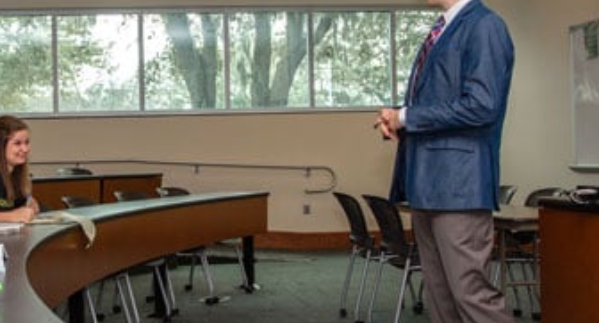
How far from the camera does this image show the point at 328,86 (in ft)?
30.6

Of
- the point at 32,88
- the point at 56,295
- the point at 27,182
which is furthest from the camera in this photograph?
the point at 32,88

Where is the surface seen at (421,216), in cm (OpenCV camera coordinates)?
(41, 19, 291)

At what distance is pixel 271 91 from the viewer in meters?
9.20

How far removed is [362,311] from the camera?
203 inches

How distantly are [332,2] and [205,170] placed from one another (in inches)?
92.2

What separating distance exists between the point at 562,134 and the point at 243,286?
3139 millimetres

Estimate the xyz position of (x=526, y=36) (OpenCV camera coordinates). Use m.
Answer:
(2.06, -1.15, 7.92)

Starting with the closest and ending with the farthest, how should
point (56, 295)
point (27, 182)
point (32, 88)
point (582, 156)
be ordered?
point (56, 295) → point (27, 182) → point (582, 156) → point (32, 88)

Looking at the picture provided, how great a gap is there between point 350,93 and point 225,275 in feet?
10.7

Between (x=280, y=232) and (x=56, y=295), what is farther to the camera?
(x=280, y=232)

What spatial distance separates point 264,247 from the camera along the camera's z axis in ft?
29.2

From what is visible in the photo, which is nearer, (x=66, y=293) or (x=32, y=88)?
(x=66, y=293)

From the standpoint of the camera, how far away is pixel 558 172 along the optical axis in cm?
746

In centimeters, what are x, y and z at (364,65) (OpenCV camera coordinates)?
(71, -109, 941)

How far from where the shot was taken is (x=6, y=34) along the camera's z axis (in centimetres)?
854

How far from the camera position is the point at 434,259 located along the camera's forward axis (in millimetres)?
2870

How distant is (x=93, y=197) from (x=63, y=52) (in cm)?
269

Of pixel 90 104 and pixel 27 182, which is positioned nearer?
pixel 27 182

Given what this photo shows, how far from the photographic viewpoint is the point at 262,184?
29.6 feet

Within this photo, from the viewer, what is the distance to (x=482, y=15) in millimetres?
2764

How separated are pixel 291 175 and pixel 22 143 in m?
5.51

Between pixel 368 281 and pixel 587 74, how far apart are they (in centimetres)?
245
